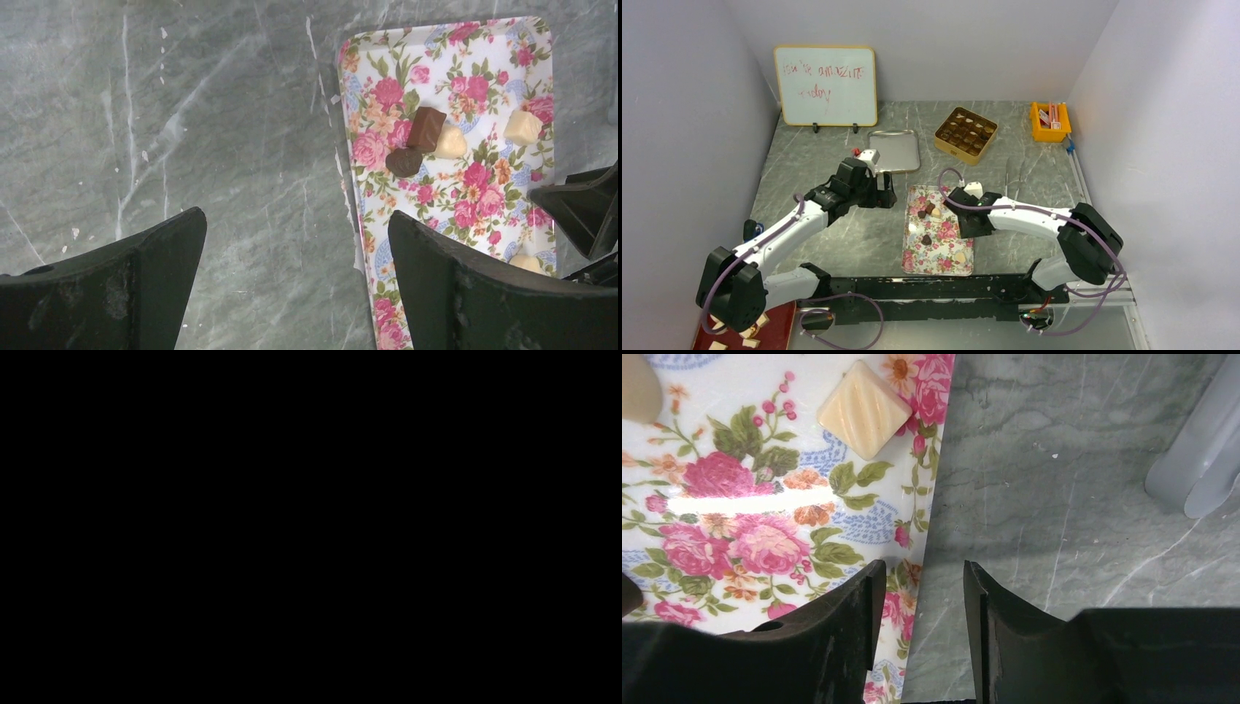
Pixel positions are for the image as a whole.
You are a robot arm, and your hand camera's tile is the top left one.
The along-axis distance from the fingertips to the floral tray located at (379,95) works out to 13.3 cm.
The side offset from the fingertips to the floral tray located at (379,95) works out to 6.3 cm right.
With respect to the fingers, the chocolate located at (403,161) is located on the right.
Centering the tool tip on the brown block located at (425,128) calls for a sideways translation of 10.1 cm right.
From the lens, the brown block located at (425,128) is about 25.6 cm away.
